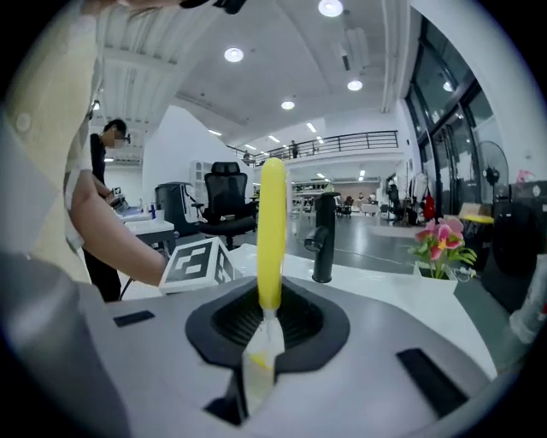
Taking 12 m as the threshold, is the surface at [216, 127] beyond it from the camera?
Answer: no
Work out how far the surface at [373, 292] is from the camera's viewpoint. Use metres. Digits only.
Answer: 0.19
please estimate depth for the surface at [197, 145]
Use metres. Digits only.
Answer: 3.19
